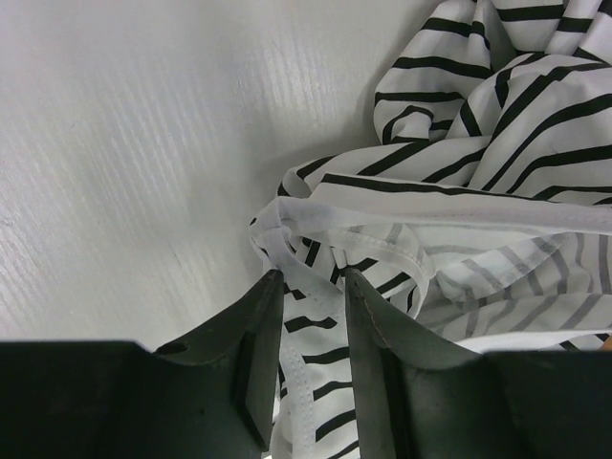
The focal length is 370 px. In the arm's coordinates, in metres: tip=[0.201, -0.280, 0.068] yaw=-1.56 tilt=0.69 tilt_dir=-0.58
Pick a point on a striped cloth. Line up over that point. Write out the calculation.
Striped cloth: pixel (474, 219)
Spot straight below the gripper: (312, 277)
Gap right in the picture ≈ 0.057 m
Gap up in the picture ≈ 0.023 m
Picture right, in the arm's axes = (cos(yaw), sin(yaw)) = (cos(-1.56), sin(-1.56)) = (0.011, -1.000)
Picture up, in the arm's axes = (-sin(yaw), cos(yaw)) = (1.000, 0.011)
Move = gap right × picture right + gap up × picture up = 0.057 × (0.011, -1.000) + 0.023 × (1.000, 0.011) = (0.024, -0.057) m
Goal = tip + move = (0.201, -0.280) + (0.024, -0.057) = (0.225, -0.337) m
Length of the move = √(0.024² + (-0.057)²) = 0.062 m
Lined up before moving (within 0.02 m)? 0.062 ≥ 0.02, so no
